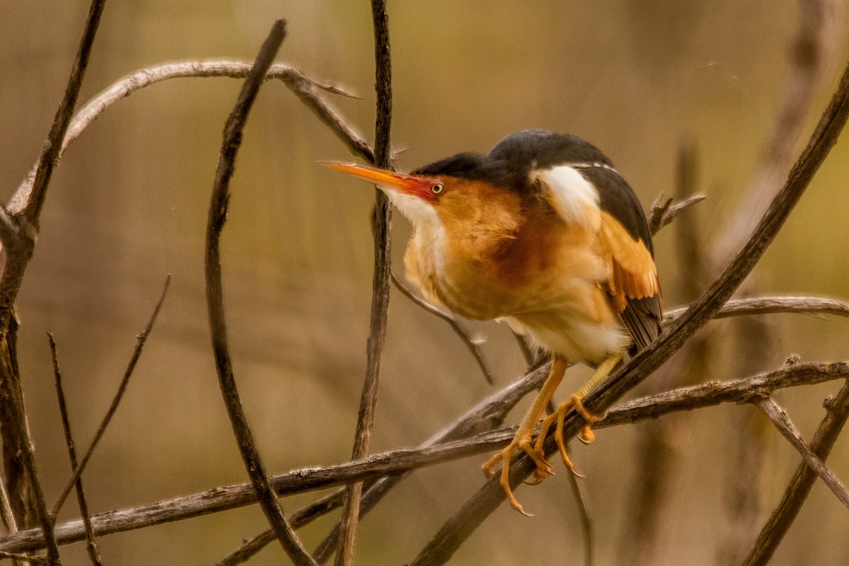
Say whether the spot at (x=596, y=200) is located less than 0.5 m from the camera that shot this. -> nope
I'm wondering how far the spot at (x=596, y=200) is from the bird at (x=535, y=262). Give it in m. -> approximately 0.066 m
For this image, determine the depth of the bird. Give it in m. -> approximately 0.819 m
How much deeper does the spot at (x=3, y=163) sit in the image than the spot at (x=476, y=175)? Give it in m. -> approximately 0.303 m
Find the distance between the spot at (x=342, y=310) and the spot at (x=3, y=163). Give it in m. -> approximately 0.338 m
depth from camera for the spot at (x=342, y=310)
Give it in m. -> approximately 0.996 m
